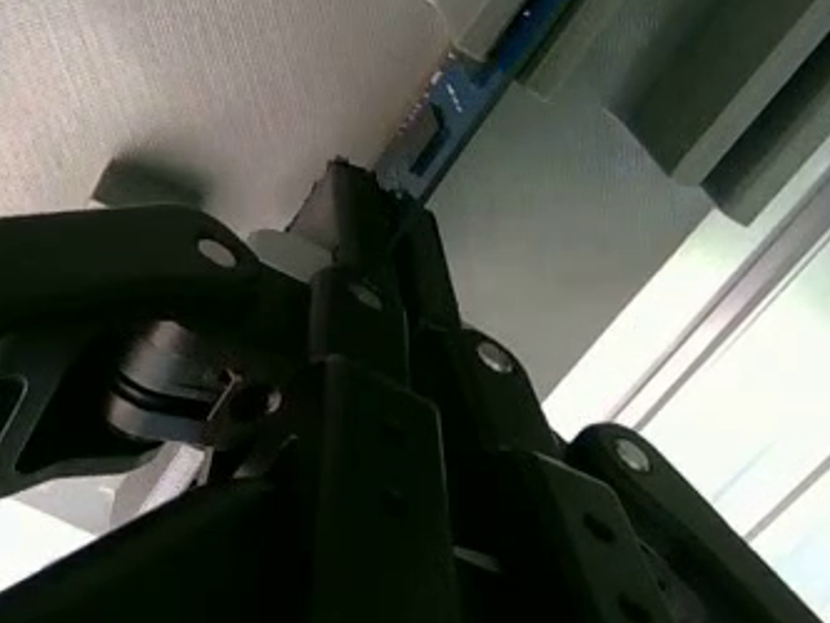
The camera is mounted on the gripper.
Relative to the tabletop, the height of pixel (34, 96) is 0 cm.
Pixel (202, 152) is 0 cm above the tabletop.
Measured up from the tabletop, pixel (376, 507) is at 9 cm.
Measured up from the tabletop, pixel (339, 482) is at 8 cm.
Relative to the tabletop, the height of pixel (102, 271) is 6 cm.
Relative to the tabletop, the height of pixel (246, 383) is 6 cm.
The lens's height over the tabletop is 15 cm.
